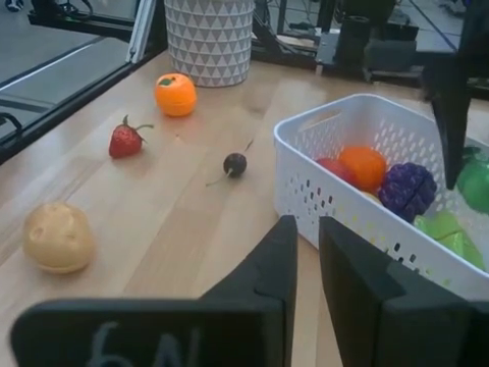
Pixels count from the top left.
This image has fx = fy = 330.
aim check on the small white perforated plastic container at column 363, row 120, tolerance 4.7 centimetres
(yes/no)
no

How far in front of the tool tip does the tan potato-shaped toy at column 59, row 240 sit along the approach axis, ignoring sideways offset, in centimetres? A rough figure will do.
roughly 10 centimetres

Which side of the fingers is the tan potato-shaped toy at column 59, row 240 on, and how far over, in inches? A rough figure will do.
left: 6 inches

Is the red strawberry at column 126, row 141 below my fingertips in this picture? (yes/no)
no

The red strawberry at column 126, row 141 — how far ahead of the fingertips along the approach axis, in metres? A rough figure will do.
roughly 0.24 metres

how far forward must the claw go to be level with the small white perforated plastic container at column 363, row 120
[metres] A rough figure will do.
roughly 0.25 metres

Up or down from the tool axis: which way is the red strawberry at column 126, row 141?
down

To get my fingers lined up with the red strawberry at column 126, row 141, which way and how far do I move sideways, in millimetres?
left: 162 millimetres

